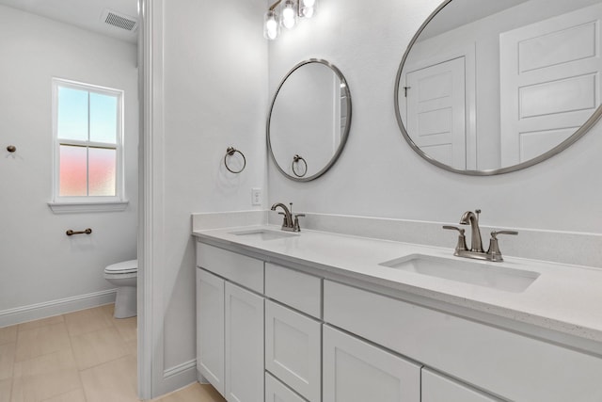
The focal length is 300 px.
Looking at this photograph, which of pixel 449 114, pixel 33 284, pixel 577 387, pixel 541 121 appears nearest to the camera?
pixel 577 387

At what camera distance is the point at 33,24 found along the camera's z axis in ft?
8.20

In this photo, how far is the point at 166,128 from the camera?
1614 millimetres

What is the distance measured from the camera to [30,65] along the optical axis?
247 cm

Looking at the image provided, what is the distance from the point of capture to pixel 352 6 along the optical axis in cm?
158

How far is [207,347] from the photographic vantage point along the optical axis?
158 centimetres

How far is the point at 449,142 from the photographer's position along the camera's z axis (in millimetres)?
1237

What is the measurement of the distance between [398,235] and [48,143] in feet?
9.72

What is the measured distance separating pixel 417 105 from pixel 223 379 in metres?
1.58

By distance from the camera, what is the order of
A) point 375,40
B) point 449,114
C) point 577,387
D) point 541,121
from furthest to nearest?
point 375,40 → point 449,114 → point 541,121 → point 577,387

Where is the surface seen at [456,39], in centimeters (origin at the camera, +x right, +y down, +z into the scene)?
(64, -66, 121)

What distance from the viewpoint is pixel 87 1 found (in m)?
2.38

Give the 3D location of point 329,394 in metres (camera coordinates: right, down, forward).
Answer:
(0.09, 0.61, 0.94)

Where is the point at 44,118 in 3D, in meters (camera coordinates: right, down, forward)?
(-2.19, -0.71, 2.54)

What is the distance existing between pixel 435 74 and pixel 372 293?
99 centimetres

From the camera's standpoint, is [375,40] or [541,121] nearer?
[541,121]

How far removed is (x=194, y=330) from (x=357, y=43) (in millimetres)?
1830

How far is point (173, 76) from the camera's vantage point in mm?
1642

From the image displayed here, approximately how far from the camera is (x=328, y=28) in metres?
1.71

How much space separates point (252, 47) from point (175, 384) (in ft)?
6.89

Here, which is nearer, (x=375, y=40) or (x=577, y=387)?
(x=577, y=387)

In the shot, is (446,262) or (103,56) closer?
(446,262)

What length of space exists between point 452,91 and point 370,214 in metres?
0.65
